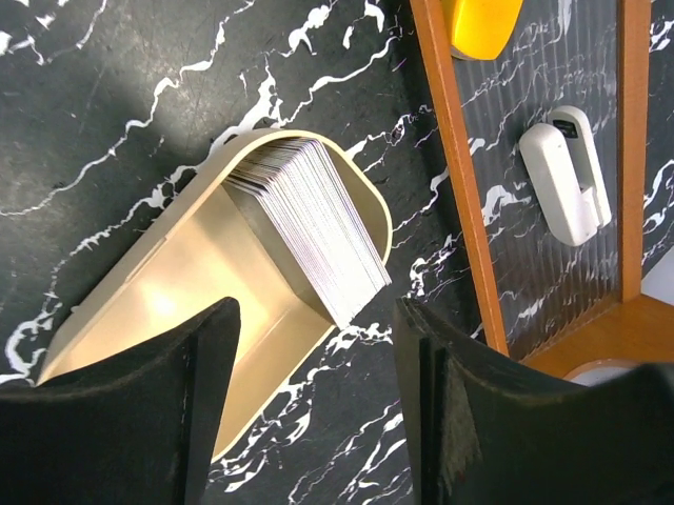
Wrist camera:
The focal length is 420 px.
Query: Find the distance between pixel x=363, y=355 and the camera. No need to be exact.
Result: 30 cm.
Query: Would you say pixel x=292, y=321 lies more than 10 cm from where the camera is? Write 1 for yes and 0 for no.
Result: 1
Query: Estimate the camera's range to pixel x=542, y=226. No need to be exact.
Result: 35 cm.
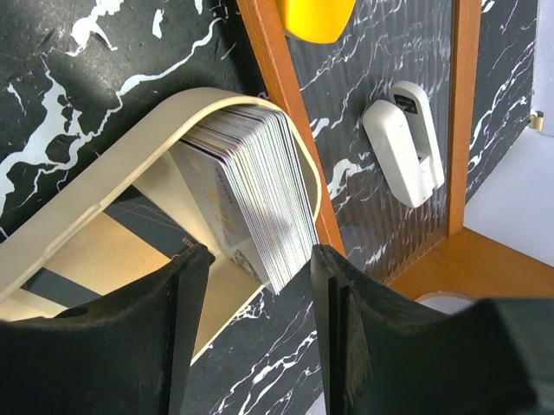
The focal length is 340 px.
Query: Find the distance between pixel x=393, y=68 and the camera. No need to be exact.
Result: 25 cm.
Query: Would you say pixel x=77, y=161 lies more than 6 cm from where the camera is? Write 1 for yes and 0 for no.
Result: 1
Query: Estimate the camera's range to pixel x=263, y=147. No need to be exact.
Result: 14 cm.
